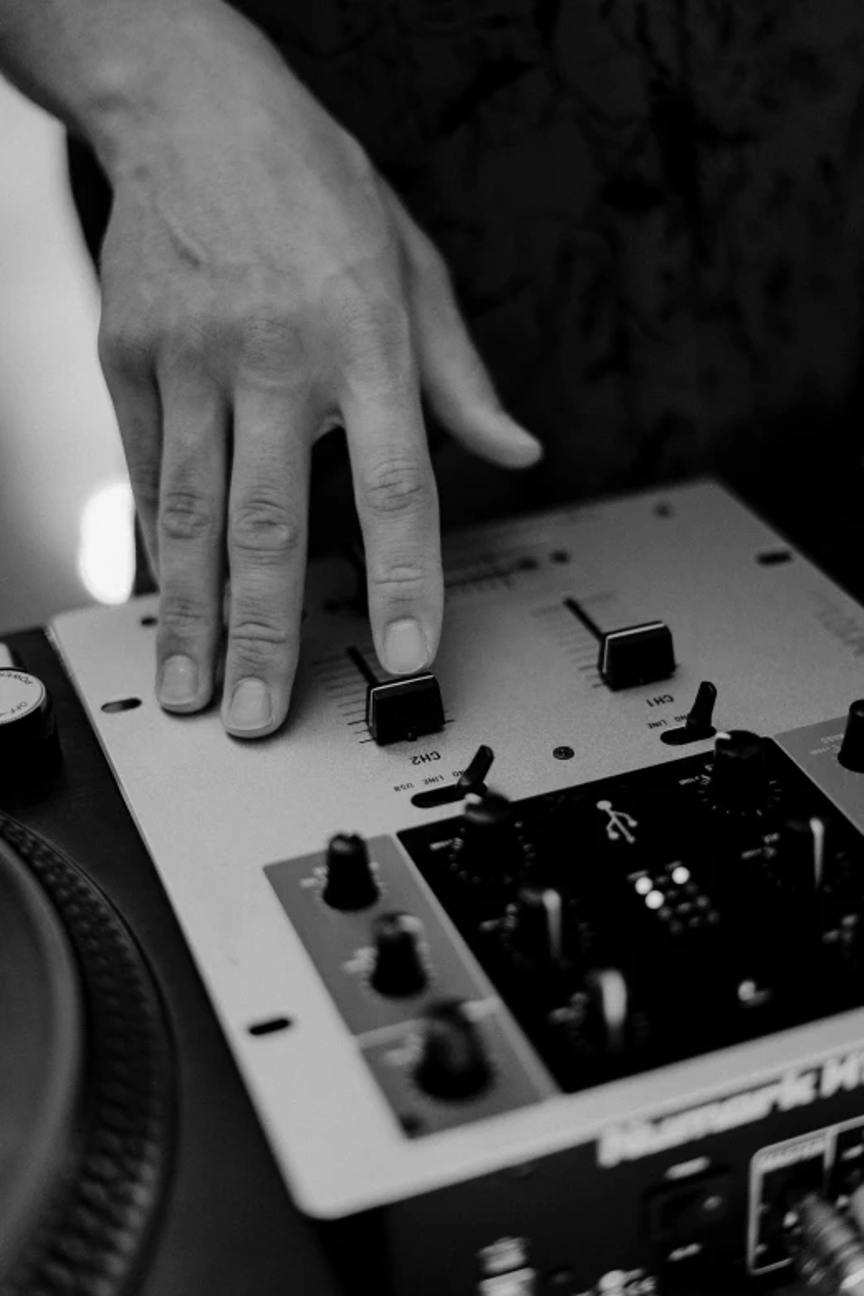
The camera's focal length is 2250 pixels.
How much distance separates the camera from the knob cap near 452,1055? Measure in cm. 40.4 cm.
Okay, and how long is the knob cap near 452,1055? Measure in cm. 1.8 cm.
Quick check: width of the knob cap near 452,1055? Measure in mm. 12 mm.
